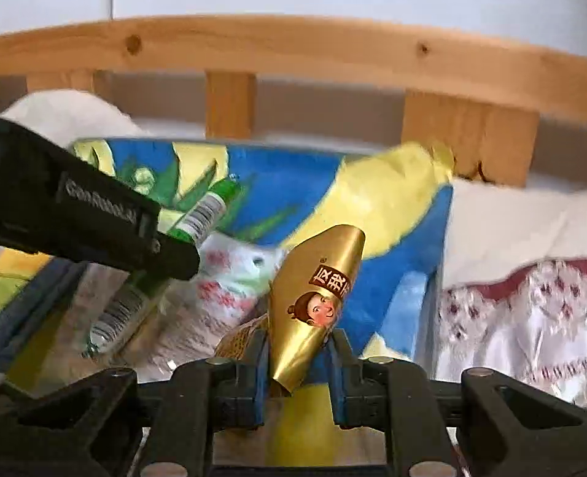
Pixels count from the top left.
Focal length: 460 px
1. Need depth of the wooden headboard @ <294, 44> from the camera.
I'd say 0.368 metres.
2. If I drew a straight line from the gold snack packet @ <315, 299> to point <417, 32>, how long would it be?
Around 0.285 metres, point to point.
3. Guess how far point <562, 26> is from the lens.
The camera is 0.345 metres from point <562, 26>.
4. Is it the gold snack packet @ <315, 299> or point <201, 18> that's closer to the camera?
That would be the gold snack packet @ <315, 299>.
5. depth from camera for point <419, 260>
It's 0.261 metres away.
6. Determine whether point <417, 32> is positioned farther from the camera than point <373, 472>. Reply YES or NO.
YES
7. I'd like the distance from the camera to point <218, 226>.
Close to 0.338 metres.
